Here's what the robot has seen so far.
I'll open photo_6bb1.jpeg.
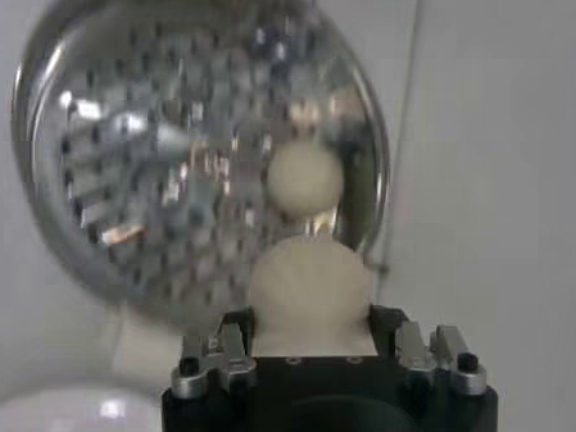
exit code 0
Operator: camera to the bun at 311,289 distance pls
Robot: 21.5 cm.
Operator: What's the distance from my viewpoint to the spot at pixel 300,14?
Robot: 38.1 cm.
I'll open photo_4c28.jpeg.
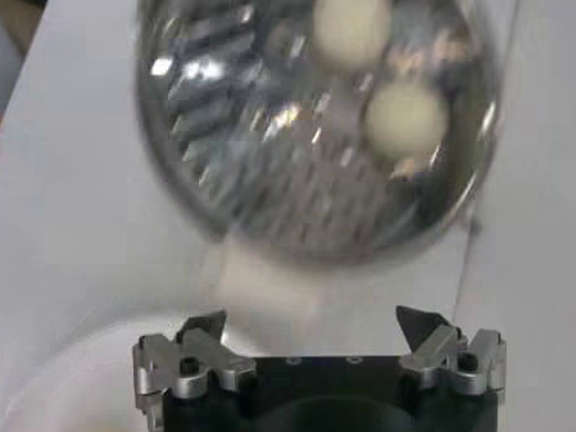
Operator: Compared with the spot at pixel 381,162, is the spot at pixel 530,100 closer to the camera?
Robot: No.
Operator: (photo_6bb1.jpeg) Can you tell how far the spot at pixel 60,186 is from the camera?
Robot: 32.6 cm.
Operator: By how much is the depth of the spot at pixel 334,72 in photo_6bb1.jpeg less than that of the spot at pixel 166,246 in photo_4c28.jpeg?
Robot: 6.7 cm.
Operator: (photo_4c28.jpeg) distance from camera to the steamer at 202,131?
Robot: 34.7 cm.
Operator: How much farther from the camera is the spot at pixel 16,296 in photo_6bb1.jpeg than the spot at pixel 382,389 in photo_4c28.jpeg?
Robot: 28.2 cm.
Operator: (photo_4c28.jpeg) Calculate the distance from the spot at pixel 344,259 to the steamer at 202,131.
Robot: 15.5 cm.
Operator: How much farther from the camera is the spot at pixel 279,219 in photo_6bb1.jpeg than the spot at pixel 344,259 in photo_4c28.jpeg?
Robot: 10.1 cm.
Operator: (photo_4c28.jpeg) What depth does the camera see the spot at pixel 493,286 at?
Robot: 55.0 cm.
